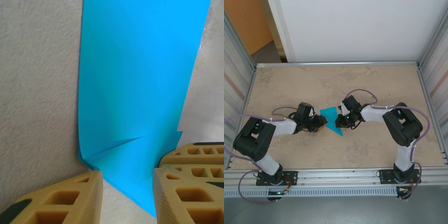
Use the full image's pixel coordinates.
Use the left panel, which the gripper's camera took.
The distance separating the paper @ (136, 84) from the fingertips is 50 millimeters.
